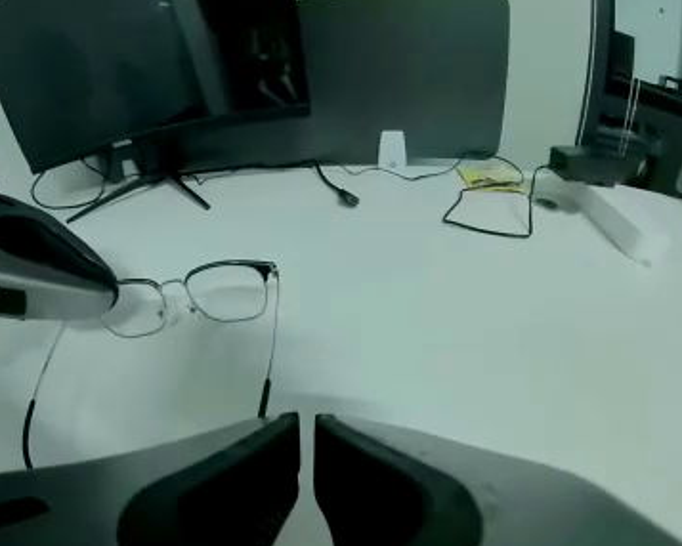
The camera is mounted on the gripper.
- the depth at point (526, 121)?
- Approximately 15.1 in.
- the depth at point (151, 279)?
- Approximately 9.6 in.
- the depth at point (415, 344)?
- Approximately 6.9 in.
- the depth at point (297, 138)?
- Approximately 17.2 in.
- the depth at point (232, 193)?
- Approximately 15.8 in.
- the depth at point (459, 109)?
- Approximately 14.6 in.
